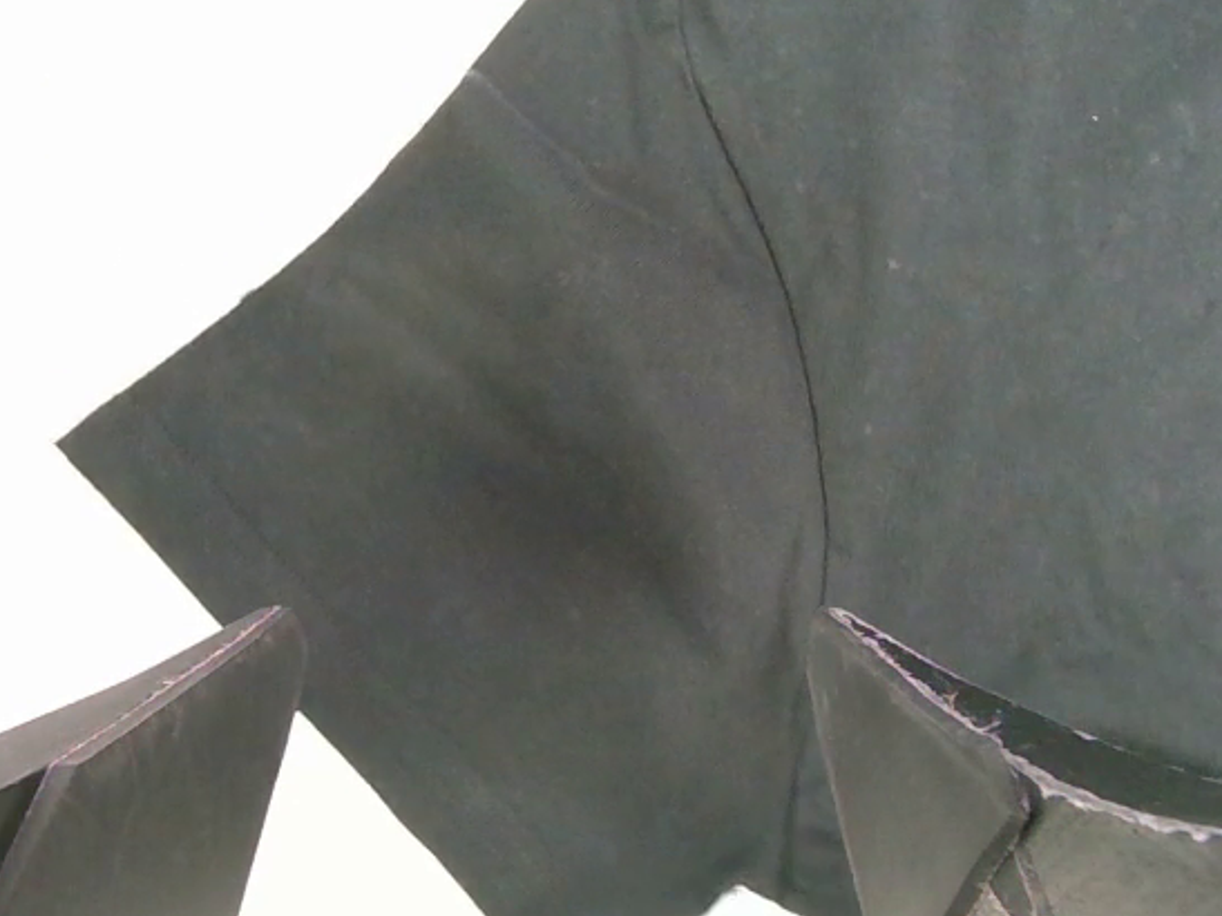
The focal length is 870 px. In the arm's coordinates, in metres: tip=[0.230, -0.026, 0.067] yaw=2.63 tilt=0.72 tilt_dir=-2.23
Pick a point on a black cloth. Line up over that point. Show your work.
Black cloth: pixel (800, 278)
Spot straight below the gripper: (528, 559)
Offset right in the picture: about 0.064 m
Offset up in the picture: about 0.067 m
Picture right, in the arm's axes = (cos(yaw), sin(yaw)) = (cos(2.63), sin(2.63)) = (-0.872, 0.490)
Picture up, in the arm's axes = (-sin(yaw), cos(yaw)) = (-0.490, -0.872)
Move = offset right * picture right + offset up * picture up = 0.064 * (-0.872, 0.490) + 0.067 * (-0.490, -0.872) = (-0.089, -0.027) m
Goal = tip + move = (0.230, -0.026) + (-0.089, -0.027) = (0.141, -0.053) m
Length of the move = sqrt((-0.089)^2 + (-0.027)^2) = 0.093 m
Already lined up (within 0.02 m)? 0.093 >= 0.02, so no
